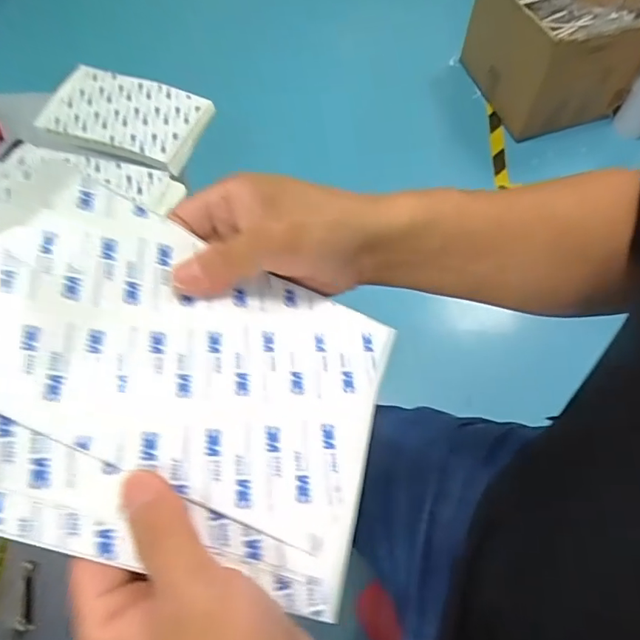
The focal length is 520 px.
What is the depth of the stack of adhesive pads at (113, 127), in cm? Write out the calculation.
Edge pixels: (55, 90), (199, 139)
True size ≈ 20.7 cm
Size in pixels = √((199 − 55)² + (139 − 90)²) = 152 px
Depth = focal length × true size ÷ size in pixels = 520 × 20.7 ÷ 152 = 70.8 cm
